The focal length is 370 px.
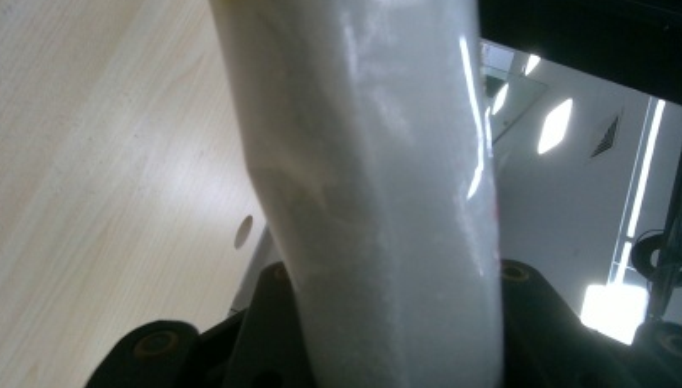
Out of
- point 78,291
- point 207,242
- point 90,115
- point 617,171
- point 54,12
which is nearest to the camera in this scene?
point 54,12

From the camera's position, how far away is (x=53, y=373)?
0.821 feet

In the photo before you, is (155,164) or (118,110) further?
(155,164)

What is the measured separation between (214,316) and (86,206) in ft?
1.14

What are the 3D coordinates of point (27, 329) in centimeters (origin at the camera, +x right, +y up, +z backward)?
(-18.3, -7.9, -21.6)

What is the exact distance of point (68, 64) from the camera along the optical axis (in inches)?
7.09

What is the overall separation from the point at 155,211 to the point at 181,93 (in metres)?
0.10

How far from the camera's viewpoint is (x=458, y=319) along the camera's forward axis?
61mm

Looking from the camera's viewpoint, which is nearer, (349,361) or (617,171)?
(349,361)

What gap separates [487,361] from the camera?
0.06 meters

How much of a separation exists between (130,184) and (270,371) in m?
0.24

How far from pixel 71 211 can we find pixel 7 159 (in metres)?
0.05

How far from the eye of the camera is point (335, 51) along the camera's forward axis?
0.05 meters

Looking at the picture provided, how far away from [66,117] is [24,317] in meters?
0.12

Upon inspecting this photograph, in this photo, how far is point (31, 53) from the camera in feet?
0.53

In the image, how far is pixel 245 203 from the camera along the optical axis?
0.48 meters

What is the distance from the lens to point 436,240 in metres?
0.06

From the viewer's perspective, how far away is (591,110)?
276.1cm

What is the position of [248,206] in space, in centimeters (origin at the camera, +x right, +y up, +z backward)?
(-12.6, -1.7, -50.2)

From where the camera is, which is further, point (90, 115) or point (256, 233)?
point (256, 233)

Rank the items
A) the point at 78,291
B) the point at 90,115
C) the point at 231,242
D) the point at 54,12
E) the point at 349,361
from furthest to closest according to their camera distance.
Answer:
the point at 231,242 > the point at 78,291 > the point at 90,115 > the point at 54,12 > the point at 349,361

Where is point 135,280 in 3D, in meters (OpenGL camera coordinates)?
(-0.170, -0.072, -0.304)

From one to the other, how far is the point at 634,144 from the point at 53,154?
3368mm
